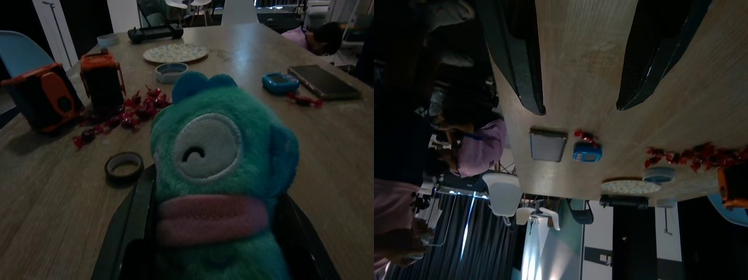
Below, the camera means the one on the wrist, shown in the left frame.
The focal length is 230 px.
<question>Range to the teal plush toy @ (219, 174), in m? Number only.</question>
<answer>0.073</answer>
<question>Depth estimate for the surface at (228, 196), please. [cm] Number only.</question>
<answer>7.0</answer>
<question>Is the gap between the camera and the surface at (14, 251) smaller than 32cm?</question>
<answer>Yes.</answer>
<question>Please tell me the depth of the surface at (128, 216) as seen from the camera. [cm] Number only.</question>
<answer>7.3</answer>
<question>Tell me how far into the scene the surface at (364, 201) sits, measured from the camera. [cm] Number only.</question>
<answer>23.1</answer>
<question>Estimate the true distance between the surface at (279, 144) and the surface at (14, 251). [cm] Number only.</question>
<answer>24.5</answer>
